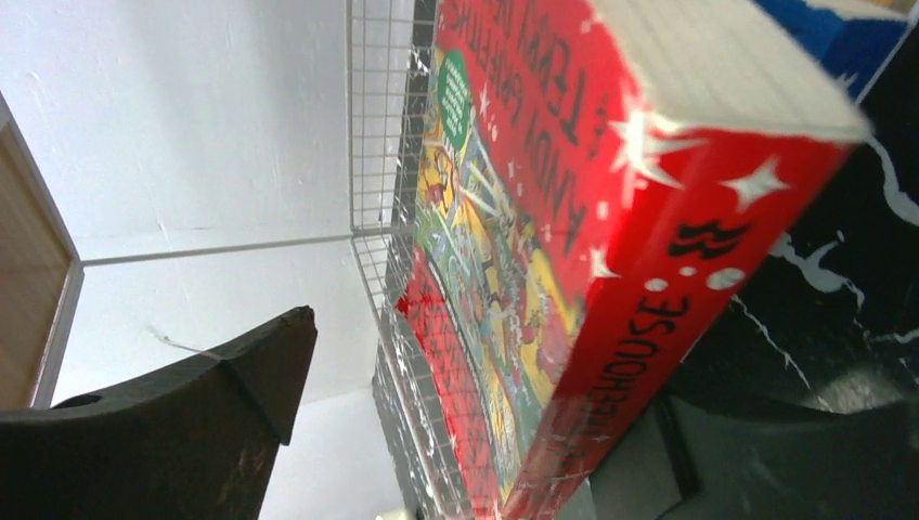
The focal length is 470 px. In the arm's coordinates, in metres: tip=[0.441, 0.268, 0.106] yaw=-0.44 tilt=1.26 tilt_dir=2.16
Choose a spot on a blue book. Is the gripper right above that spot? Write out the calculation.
Blue book: pixel (850, 31)
Spot straight below the gripper: (655, 280)
Error right in the picture ≈ 0.066 m
Error up in the picture ≈ 0.079 m
Picture right, in the arm's axes = (cos(yaw), sin(yaw)) = (cos(-0.44), sin(-0.44)) = (0.905, -0.426)
Picture up, in the arm's axes = (-sin(yaw), cos(yaw)) = (0.426, 0.905)
Move = error right · picture right + error up · picture up = 0.066 · (0.905, -0.426) + 0.079 · (0.426, 0.905) = (0.093, 0.043) m
Target = tip + move = (0.441, 0.268) + (0.093, 0.043) = (0.534, 0.311) m
Distance to move = √(0.093² + 0.043²) = 0.102 m
Lined up (within 0.02 m)? 0.102 ≥ 0.02, so no
